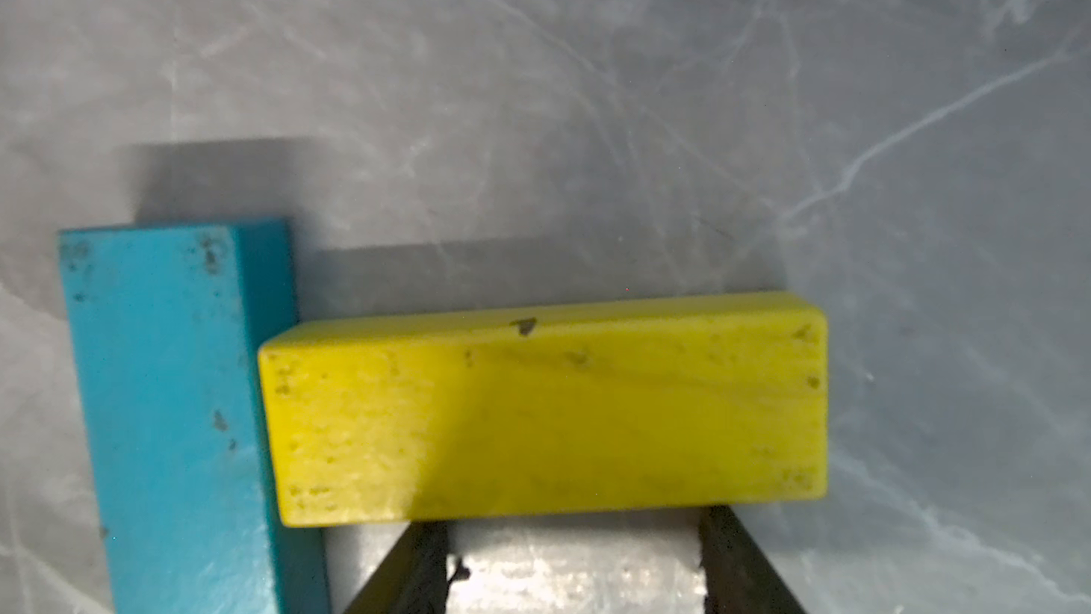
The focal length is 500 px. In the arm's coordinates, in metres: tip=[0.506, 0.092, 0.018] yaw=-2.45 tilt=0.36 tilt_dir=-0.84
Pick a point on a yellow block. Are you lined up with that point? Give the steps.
Yellow block: at (547, 406)
Going straight down, the gripper lands at: (578, 521)
Error right in the image ≈ -0.005 m
Error up in the image ≈ 0.028 m
Image right, in the arm's axes = (cos(yaw), sin(yaw)) = (cos(-2.45), sin(-2.45)) = (-0.770, -0.638)
Image up, in the arm's axes = (-sin(yaw), cos(yaw)) = (0.638, -0.770)
Move = error right × image right + error up × image up = -0.005 × (-0.770, -0.638) + 0.028 × (0.638, -0.770) = (0.022, -0.018) m
New position = tip + move = (0.506, 0.092) + (0.022, -0.018) = (0.528, 0.074) m
Distance to move = √(0.022² + (-0.018)²) = 0.028 m
Lined up (within 0.02 m)? 0.028 ≥ 0.02, so no
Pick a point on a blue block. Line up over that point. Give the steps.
Blue block: at (176, 429)
Going straight down, the gripper lands at: (578, 521)
Error right in the image ≈ -0.065 m
Error up in the image ≈ 0.023 m
Image right, in the arm's axes = (cos(yaw), sin(yaw)) = (cos(-2.45), sin(-2.45)) = (-0.770, -0.638)
Image up, in the arm's axes = (-sin(yaw), cos(yaw)) = (0.638, -0.770)
Move = error right × image right + error up × image up = -0.065 × (-0.770, -0.638) + 0.023 × (0.638, -0.770) = (0.065, 0.024) m
New position = tip + move = (0.506, 0.092) + (0.065, 0.024) = (0.571, 0.116) m
Distance to move = √(0.065² + 0.024²) = 0.069 m
Lined up to begin with (within 0.02 m)? 0.069 ≥ 0.02, so no
